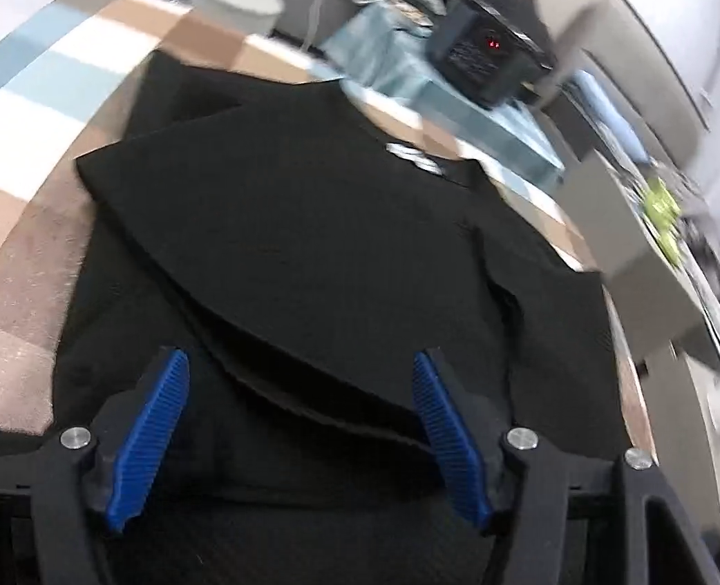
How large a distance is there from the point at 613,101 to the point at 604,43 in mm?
447

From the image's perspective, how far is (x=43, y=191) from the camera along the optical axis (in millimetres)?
183

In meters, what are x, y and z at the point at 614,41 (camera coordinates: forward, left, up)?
(2.330, -1.964, 1.730)

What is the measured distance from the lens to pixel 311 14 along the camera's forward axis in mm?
1428

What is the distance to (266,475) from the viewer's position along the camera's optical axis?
16.4cm

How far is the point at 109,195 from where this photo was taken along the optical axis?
0.192 meters

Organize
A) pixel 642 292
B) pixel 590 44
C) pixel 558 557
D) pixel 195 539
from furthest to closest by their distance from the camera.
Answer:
pixel 590 44
pixel 642 292
pixel 195 539
pixel 558 557

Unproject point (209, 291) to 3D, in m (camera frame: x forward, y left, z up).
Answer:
(0.190, 0.069, 0.000)

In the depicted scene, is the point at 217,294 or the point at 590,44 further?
the point at 590,44

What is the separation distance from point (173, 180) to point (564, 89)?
10.225 feet

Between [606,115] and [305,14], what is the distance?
2.181 metres

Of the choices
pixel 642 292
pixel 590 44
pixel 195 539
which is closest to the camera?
pixel 195 539

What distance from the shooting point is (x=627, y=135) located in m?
2.458

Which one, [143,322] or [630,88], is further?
[630,88]

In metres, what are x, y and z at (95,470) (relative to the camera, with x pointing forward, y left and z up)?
(0.062, 0.046, -0.034)

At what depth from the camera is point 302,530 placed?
0.157m

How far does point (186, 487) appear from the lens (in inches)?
5.63

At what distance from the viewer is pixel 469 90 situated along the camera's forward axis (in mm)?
1067

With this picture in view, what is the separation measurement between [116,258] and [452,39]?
109.2cm

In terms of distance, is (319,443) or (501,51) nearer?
(319,443)

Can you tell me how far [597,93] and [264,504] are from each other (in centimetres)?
318.2

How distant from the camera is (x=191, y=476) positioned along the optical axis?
144 millimetres

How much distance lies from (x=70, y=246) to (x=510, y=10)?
2081 mm
